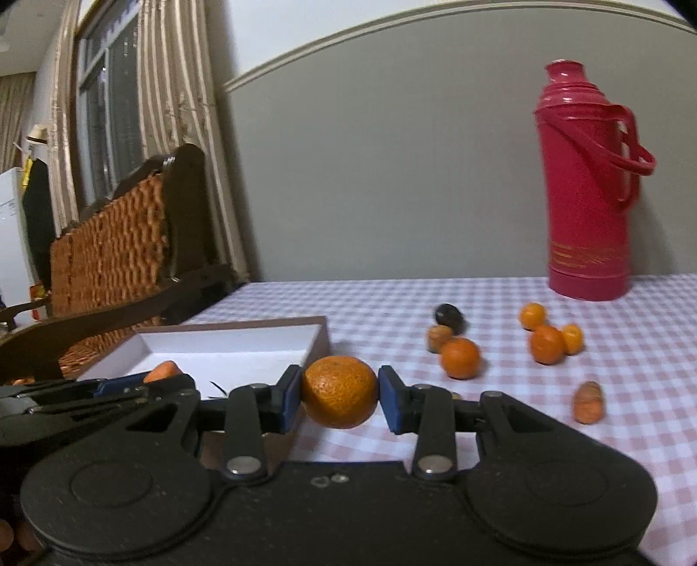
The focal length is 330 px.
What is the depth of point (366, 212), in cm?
64.9
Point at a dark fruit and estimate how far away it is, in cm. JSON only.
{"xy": [449, 315], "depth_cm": 37.0}
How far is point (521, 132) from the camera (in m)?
0.453
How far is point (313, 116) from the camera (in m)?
0.629
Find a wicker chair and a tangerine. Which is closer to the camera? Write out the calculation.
Wicker chair: at (113, 266), depth ≈ 82.7 cm
Tangerine: at (341, 391), depth ≈ 12.1 cm
Depths: 12.1 < 82.7
Answer: tangerine
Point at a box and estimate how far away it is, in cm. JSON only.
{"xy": [227, 348], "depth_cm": 41.7}
